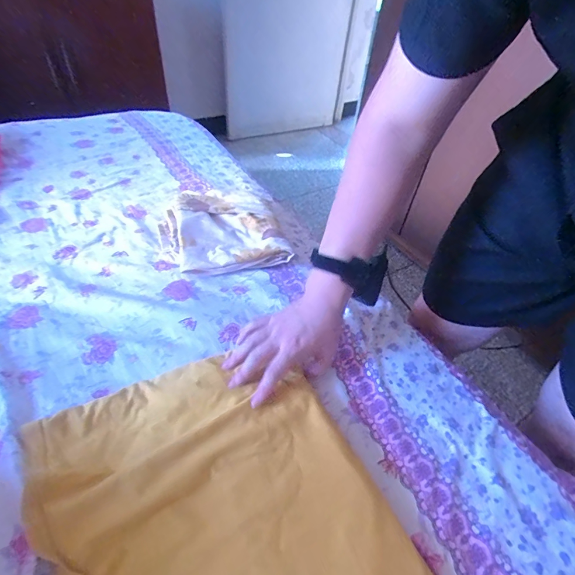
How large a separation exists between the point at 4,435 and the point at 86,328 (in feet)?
0.534

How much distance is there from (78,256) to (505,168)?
2.249ft

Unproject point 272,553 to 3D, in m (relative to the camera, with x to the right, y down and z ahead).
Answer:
(-0.014, 0.241, 0.315)

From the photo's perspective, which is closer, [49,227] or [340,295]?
[340,295]

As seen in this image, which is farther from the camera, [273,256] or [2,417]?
[273,256]

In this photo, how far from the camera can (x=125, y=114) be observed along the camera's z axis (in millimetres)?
1073

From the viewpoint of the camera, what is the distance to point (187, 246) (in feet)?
1.886

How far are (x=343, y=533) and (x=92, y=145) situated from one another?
101.0 centimetres

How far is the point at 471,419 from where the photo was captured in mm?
470

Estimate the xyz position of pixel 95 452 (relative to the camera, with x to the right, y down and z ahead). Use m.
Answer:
(-0.213, 0.183, 0.385)

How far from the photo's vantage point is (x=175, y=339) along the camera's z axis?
49.6 cm

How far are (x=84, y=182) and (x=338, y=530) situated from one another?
0.811 meters

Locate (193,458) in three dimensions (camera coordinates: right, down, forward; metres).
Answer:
(-0.098, 0.178, 0.363)

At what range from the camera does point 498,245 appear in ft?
1.706

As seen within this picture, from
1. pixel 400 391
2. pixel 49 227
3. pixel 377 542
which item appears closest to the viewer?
pixel 377 542

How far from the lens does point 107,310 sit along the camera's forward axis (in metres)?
0.523

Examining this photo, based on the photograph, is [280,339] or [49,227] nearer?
[280,339]

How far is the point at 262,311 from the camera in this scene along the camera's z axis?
556 mm

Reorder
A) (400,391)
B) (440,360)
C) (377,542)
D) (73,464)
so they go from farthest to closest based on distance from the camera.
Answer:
(440,360), (400,391), (73,464), (377,542)

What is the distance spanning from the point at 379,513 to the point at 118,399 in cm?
31.8

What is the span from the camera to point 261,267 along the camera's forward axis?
60.5 cm

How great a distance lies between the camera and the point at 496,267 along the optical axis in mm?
539

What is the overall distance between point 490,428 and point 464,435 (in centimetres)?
4.2
